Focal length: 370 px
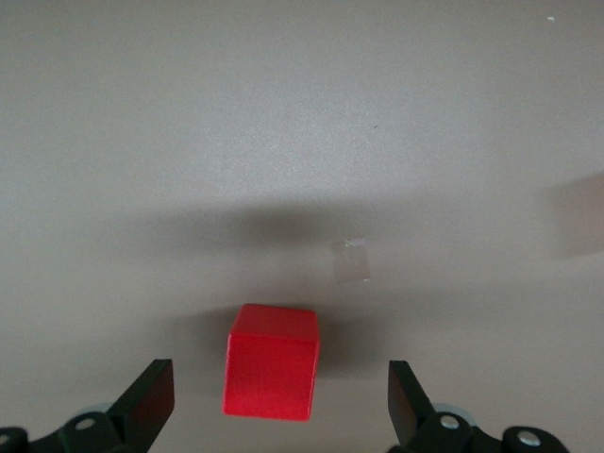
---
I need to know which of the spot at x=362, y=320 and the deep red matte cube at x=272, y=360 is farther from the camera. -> the spot at x=362, y=320
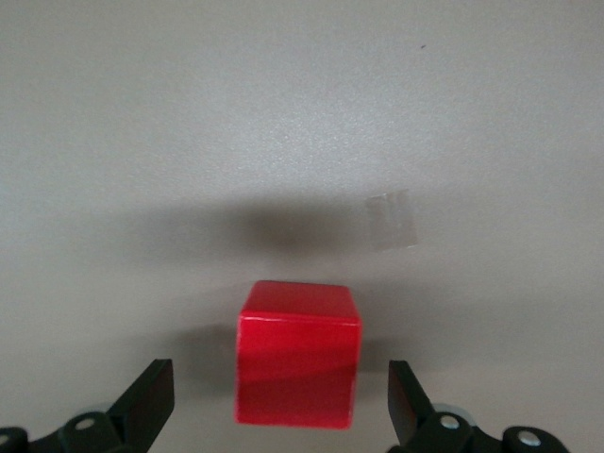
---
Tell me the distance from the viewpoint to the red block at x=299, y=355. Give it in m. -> approx. 0.146 m
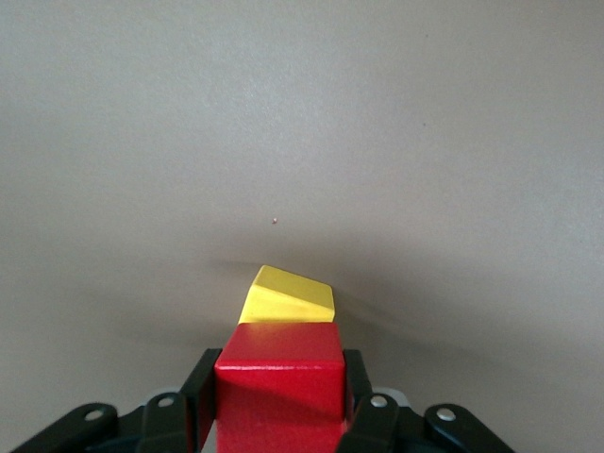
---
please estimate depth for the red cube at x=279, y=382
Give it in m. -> approx. 0.136 m
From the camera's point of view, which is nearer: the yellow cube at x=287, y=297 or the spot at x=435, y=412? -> the spot at x=435, y=412
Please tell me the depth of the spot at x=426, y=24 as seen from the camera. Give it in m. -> approx. 0.225 m
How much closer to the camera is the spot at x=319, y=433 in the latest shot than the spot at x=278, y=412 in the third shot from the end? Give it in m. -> 0.063 m
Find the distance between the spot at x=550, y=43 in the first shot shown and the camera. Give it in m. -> approx. 0.229 m
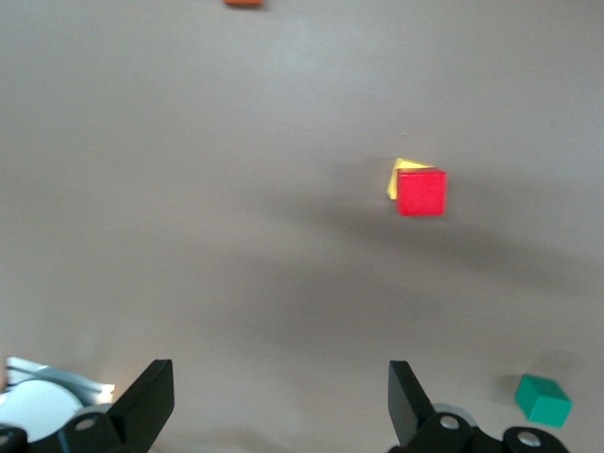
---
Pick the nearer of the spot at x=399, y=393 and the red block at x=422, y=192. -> the spot at x=399, y=393
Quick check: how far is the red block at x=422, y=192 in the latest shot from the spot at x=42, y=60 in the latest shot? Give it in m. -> approx. 0.535 m
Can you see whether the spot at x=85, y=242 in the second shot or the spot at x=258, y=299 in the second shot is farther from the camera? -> the spot at x=85, y=242 in the second shot
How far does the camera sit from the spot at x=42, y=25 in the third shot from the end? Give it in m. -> approx. 0.174 m
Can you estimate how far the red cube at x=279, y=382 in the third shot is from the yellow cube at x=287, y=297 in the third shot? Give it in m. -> approx. 0.073 m
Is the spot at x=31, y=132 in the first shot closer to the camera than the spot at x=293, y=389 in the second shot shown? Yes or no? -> no
